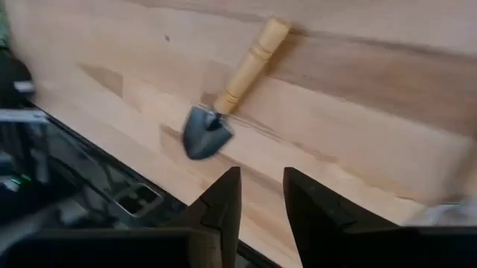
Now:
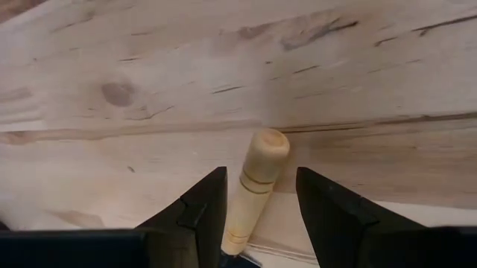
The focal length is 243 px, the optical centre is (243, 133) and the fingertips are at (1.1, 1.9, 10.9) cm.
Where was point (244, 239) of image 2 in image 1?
[235, 100]
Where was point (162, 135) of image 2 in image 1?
[200, 14]
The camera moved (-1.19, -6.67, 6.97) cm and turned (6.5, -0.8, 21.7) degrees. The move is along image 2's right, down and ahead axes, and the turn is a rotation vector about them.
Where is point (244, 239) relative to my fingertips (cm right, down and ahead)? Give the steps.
Same point in image 1: (235, 100)
Lens distortion: small
Corrected for the turn = (235, 100) rotated by (-6.5, 0.8, -21.7) degrees = (232, 132)
Disparity in y = 132 − 239 = -107 px
Pixels from centre = 132 − 133 = -1 px
Depth = (focal length × move down − pixels from centre × move ahead) / disparity = (243 × (-6.67) − (-1) × 6.97) / (-107) = (-1620.81 − (-6.97)) / (-107) = -1613.84 / (-107) = 15.1 cm
Right of the camera = (x − centre x) × depth / focal length = (244 − 243) × 15.1 / 243 = 0.1 cm
Down from the camera = (y − centre y) × depth / focal length = (239 − 133) × 15.1 / 243 = 6.6 cm
From the fingertips = (right, down, depth) − fingertips = (0.1, 6.6, 15.1) − (1.1, 1.9, 10.9) = (-1.0, 4.7, 4.2) cm
Between the fingers? no
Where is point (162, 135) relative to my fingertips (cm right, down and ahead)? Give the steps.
Same point in image 1: (200, 14)
Lens distortion: small
Corrected for the turn = (200, 14) rotated by (-6.5, 0.8, -21.7) degrees = (171, 68)
Disparity in y = 68 − 135 = -67 px
Pixels from centre = 68 − 133 = -65 px
Depth = (focal length × move down − pixels from centre × move ahead) / disparity = (243 × (-6.67) − (-65) × 6.97) / (-67) = (-1620.81 − (-453.05)) / (-67) = -1167.76 / (-67) = 17.4 cm
Right of the camera = (x − centre x) × depth / focal length = (162 − 243) × 17.4 / 243 = -5.8 cm
Down from the camera = (y − centre y) × depth / focal length = (135 − 133) × 17.4 / 243 = 0.1 cm
From the fingertips = (right, down, depth) − fingertips = (-5.8, 0.1, 17.4) − (1.1, 1.9, 10.9) = (-6.9, -1.8, 6.5) cm
Between the fingers? no
